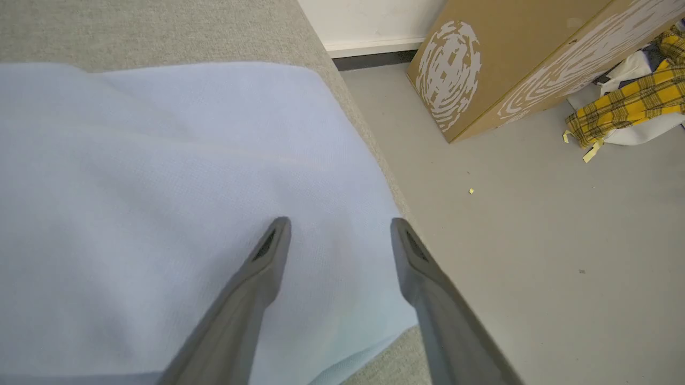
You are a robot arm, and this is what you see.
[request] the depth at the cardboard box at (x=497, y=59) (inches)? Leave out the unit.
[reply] 19.5
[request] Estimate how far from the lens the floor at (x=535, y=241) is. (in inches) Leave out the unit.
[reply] 24.0
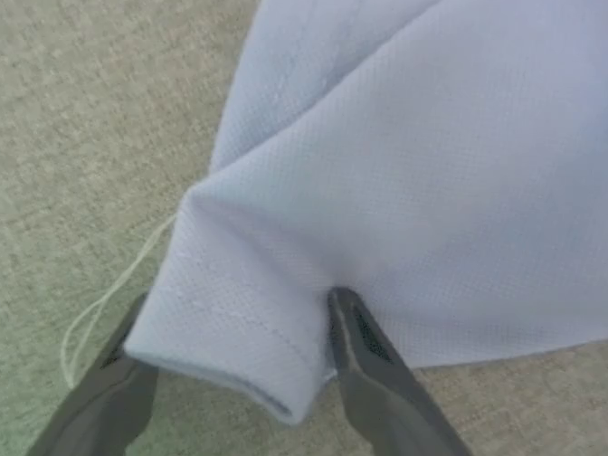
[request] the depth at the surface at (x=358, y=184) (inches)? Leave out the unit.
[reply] 3.7
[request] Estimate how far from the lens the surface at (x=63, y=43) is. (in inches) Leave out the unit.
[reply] 3.8
